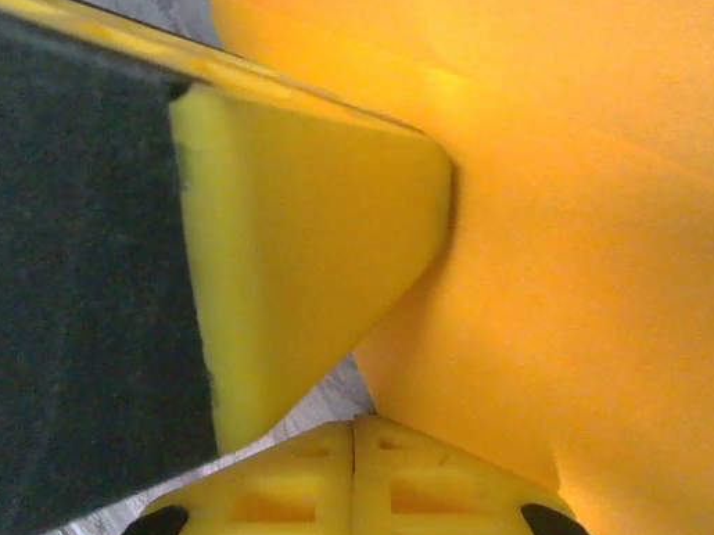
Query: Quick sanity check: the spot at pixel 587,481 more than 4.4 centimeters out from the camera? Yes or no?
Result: yes
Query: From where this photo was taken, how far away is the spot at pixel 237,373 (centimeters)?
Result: Somewhere near 5.0 centimeters.
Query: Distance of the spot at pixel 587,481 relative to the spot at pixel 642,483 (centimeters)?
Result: Best guess: 0.7 centimeters.
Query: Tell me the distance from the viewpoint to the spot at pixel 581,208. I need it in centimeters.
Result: It's about 6.4 centimeters away.
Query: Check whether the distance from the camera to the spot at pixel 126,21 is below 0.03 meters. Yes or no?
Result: no
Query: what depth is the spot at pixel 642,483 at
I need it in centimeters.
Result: Depth: 6.8 centimeters.
